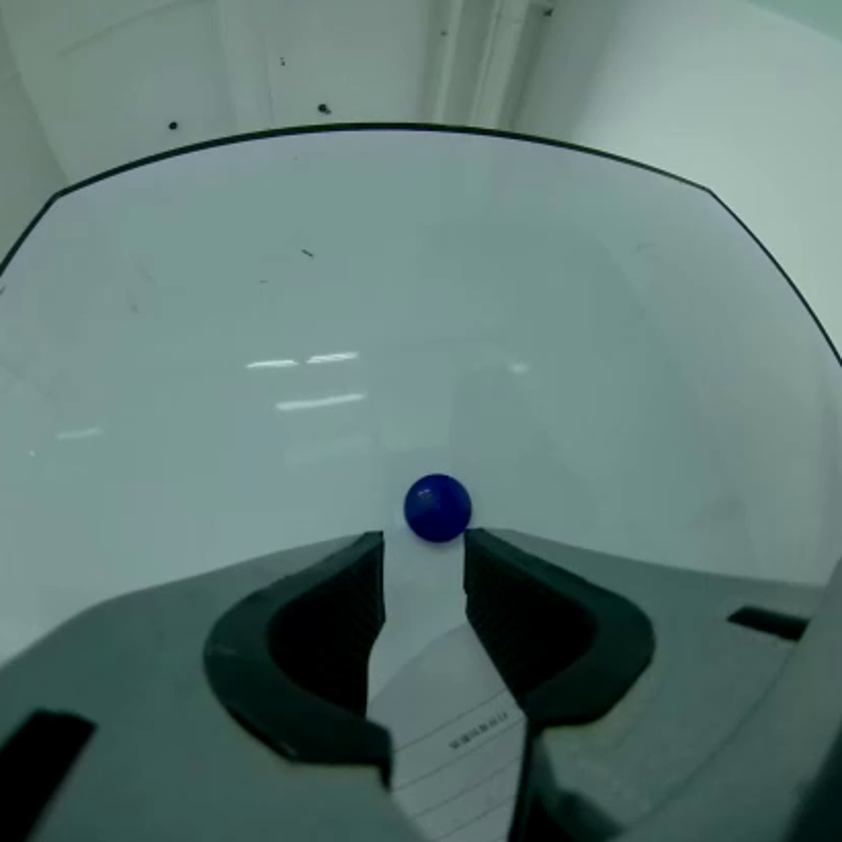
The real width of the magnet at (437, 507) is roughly 1.1 inches.
